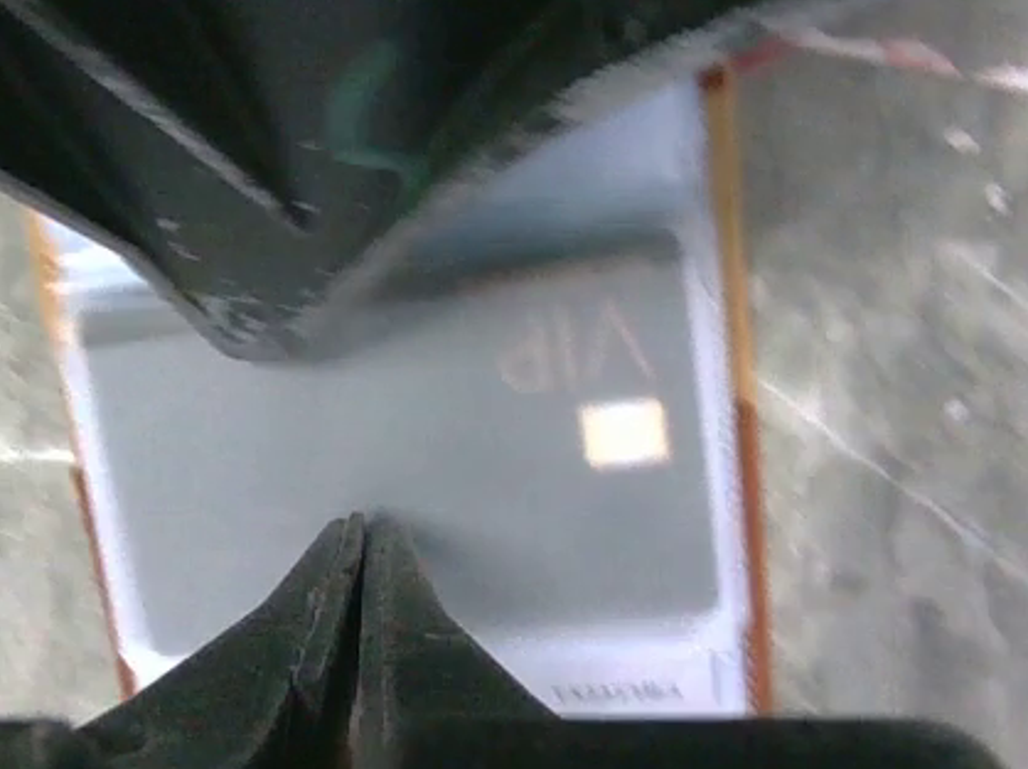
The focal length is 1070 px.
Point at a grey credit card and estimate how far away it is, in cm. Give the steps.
Position in the image: (495, 426)
Opposite edges: (108, 492), (700, 428)
Span in the image = sqrt((700 - 108)^2 + (492 - 428)^2) = 595 px
True span ≈ 8.6 cm
Depth = focal length * true span / span in the image = 1070 * 8.6 / 595 = 15.5 cm
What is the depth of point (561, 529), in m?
0.152
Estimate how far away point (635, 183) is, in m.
0.138
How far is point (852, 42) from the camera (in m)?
0.137
